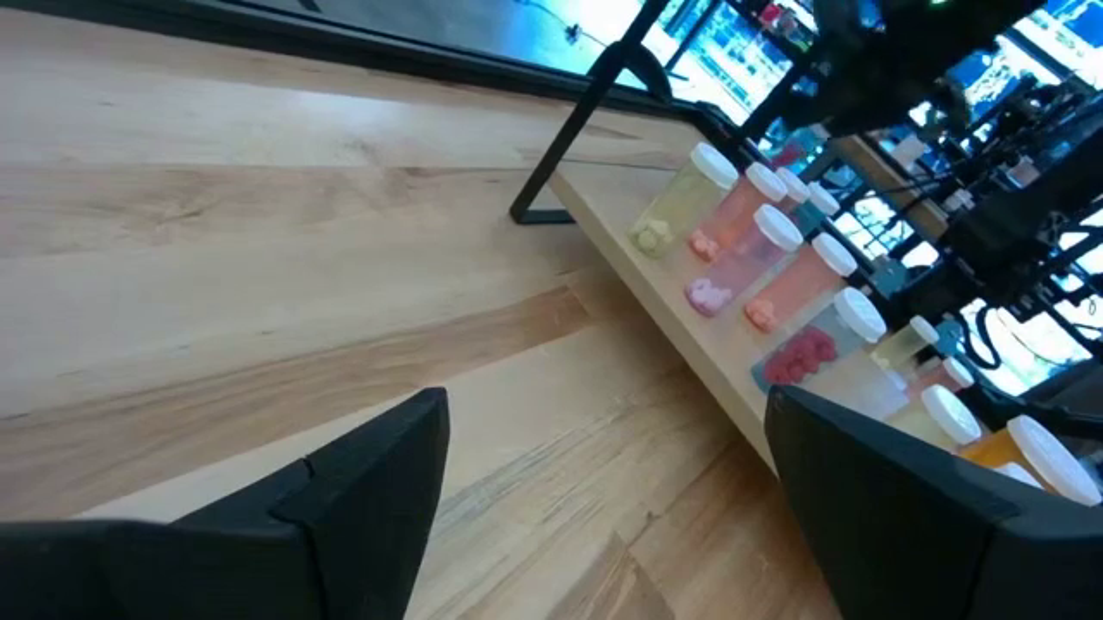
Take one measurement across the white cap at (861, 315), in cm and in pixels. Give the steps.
Physical size ≈ 2.6 cm
Edges: (839, 293), (881, 336)
Size in the image = √((881 - 839)² + (336 - 293)²) = 60 px
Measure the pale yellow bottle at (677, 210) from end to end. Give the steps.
Physical size ≈ 6.4 cm
Edges: (644, 254), (722, 155)
Size in the image = √((722 - 644)² + (254 - 155)²) = 126 px
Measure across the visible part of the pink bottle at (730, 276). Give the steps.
Physical size ≈ 6.3 cm
Edges: (697, 309), (788, 219)
Size in the image = √((788 - 697)² + (309 - 219)²) = 128 px
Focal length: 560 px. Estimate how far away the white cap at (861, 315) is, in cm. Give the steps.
Distance from the camera = focal length · physical size / size in the image = 560 · 2.6 / 60 = 24.3 cm
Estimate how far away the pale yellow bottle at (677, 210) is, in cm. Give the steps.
Distance from the camera = focal length · physical size / size in the image = 560 · 6.4 / 126 = 28.4 cm
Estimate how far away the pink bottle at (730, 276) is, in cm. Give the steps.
Distance from the camera = focal length · physical size / size in the image = 560 · 6.3 / 128 = 27.6 cm
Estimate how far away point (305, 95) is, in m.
0.303
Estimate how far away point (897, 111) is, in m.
0.460
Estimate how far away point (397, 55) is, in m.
0.366
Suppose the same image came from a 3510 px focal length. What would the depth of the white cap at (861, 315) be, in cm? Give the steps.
Distance from the camera = focal length · physical size / size in the image = 3510 · 2.6 / 60 = 152.1 cm
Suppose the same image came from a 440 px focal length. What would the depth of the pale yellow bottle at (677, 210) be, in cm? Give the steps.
Distance from the camera = focal length · physical size / size in the image = 440 · 6.4 / 126 = 22.3 cm
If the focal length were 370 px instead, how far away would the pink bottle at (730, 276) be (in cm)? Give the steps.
Distance from the camera = focal length · physical size / size in the image = 370 · 6.3 / 128 = 18.2 cm
